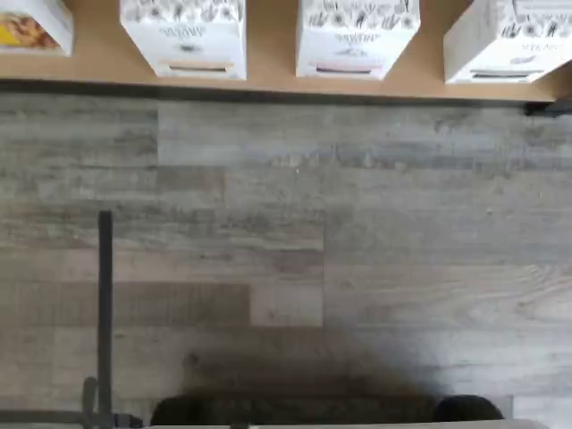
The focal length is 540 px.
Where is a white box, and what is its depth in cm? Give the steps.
Pixel: (188, 37)
Edge pixels: (132, 39), (245, 39)
Size in pixels = 245 - 132 = 113 px
Actual size ≈ 12.1 cm
Distance from the camera = focal length × actual size / size in pixels = 540 × 12.1 / 113 = 57.8 cm
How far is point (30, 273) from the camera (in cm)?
77.5
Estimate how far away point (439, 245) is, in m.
0.802
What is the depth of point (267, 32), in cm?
73.5
